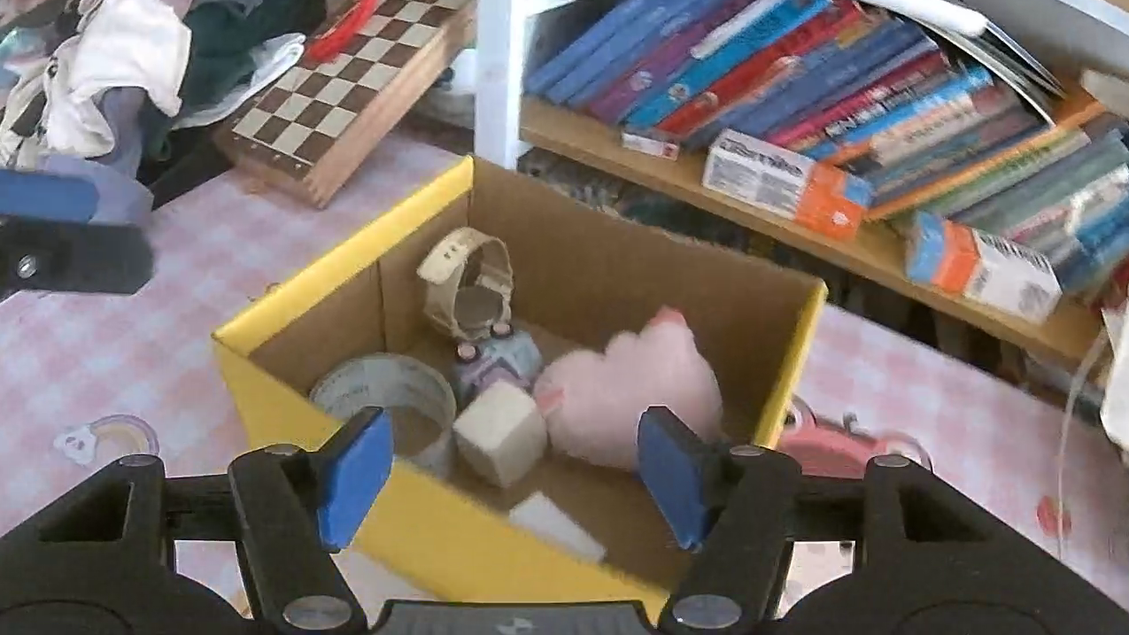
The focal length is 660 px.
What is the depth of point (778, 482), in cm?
8.6
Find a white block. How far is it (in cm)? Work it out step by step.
Pixel: (500, 434)
Opposite edges: (471, 466), (534, 403)
Size in pixels = sqrt((534 - 471)^2 + (466 - 403)^2) = 89 px
Real size: about 4.7 cm
Distance from the camera = focal length * real size / size in pixels = 660 * 4.7 / 89 = 34.9 cm
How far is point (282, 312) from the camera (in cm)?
31.1
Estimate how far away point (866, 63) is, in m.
0.477
